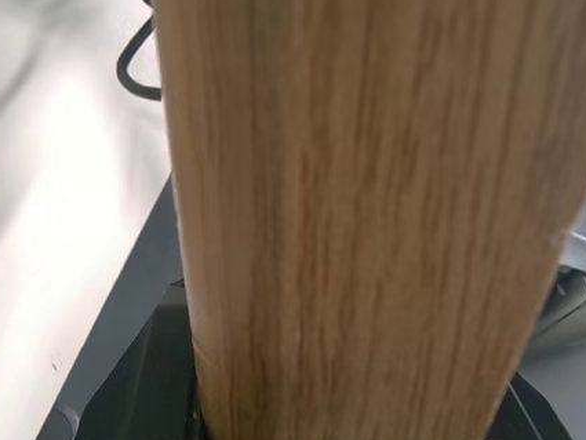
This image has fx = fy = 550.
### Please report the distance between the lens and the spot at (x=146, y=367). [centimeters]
6.6 centimeters.

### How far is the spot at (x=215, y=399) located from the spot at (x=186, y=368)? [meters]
0.007 meters.

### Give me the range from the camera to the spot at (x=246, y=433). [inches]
2.3 inches.

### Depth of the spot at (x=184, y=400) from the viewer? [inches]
2.4 inches.

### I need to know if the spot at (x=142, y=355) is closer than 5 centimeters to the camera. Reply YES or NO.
NO.

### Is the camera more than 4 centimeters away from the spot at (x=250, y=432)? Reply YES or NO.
YES.

